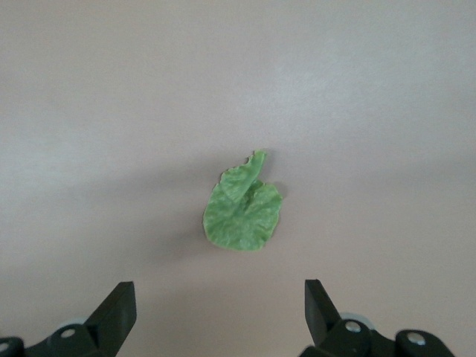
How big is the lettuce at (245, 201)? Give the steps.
True size: about 14.5 cm
Edge pixels: (230, 248), (262, 151)
Size in the image = sqrt((262 - 230)^2 + (248 - 151)^2) = 102 px
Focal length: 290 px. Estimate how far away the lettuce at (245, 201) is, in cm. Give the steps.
Depth = focal length * true size / size in the image = 290 * 14.5 / 102 = 41.2 cm
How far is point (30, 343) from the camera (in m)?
0.457
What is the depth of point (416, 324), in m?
0.407
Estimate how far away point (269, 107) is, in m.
0.376
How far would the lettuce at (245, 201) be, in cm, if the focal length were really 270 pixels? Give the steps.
Depth = focal length * true size / size in the image = 270 * 14.5 / 102 = 38.4 cm
